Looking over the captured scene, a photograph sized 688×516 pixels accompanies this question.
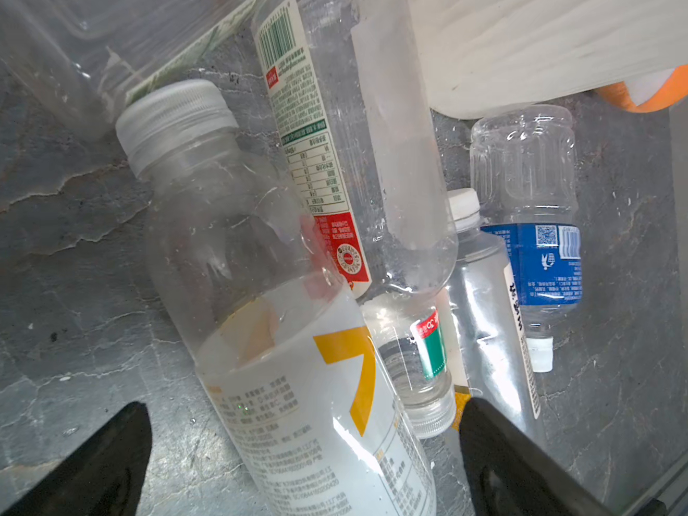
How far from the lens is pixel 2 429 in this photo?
0.117 meters

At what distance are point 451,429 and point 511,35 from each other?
0.232m

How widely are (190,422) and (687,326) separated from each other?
74.0 cm

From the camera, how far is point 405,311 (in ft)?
0.550

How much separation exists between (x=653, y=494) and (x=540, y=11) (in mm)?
575

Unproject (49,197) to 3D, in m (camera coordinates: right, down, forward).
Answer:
(-0.113, -0.022, 0.121)

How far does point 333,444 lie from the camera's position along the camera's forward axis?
0.397ft

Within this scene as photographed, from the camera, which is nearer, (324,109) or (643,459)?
(324,109)

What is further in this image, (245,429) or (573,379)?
(573,379)

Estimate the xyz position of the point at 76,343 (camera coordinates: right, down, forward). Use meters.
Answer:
(-0.104, 0.031, 0.129)

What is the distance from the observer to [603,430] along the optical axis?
0.416m

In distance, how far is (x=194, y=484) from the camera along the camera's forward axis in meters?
0.158

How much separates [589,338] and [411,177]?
0.351 m

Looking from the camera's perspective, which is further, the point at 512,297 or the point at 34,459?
the point at 512,297

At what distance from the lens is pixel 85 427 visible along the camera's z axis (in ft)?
0.433

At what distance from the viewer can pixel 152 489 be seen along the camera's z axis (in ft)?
0.484

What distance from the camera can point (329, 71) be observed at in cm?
13.0
